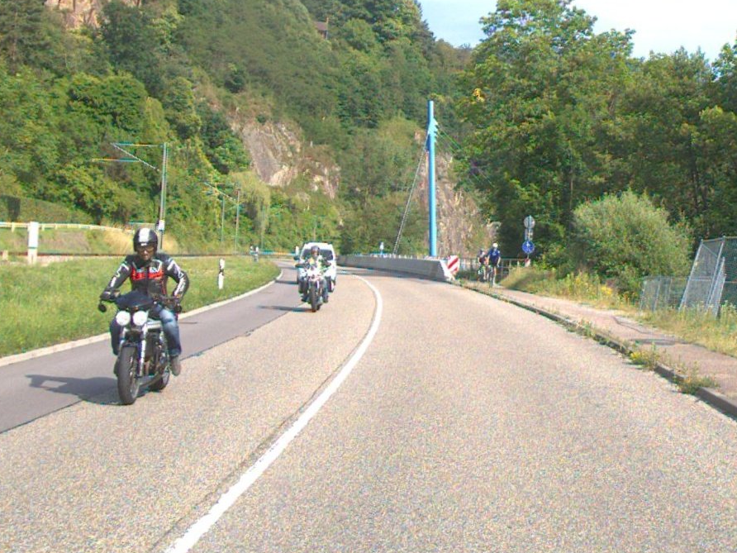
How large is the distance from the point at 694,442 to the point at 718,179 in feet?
181

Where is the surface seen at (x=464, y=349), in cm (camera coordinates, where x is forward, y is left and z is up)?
(2147, -155, -112)

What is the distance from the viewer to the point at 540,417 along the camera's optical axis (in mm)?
12607

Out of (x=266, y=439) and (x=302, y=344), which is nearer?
(x=266, y=439)

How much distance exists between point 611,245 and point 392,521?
43045 millimetres

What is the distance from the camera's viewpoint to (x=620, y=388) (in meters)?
15.4

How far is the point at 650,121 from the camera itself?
67.1 metres

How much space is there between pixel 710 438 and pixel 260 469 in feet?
13.2

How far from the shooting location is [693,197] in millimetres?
68459

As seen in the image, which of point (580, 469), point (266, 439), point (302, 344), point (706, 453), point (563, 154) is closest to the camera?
point (580, 469)

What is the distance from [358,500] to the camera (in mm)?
8409

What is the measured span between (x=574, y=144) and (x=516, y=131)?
370 cm

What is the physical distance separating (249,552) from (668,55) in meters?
64.4

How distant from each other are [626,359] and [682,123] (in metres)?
51.4

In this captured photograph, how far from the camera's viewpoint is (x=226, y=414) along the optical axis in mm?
12930

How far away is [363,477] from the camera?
9.36 m

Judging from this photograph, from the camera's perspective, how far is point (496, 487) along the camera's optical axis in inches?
351

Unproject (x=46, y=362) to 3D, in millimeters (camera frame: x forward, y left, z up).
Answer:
(18447, 4287, -1095)

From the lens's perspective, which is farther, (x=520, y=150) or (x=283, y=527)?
(x=520, y=150)

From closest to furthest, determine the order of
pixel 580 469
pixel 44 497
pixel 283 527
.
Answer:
pixel 283 527 → pixel 44 497 → pixel 580 469

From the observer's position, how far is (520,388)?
1536cm

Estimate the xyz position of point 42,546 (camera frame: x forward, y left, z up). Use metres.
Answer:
(7.24, 1.70, -1.35)

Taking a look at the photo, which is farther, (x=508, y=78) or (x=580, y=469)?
(x=508, y=78)
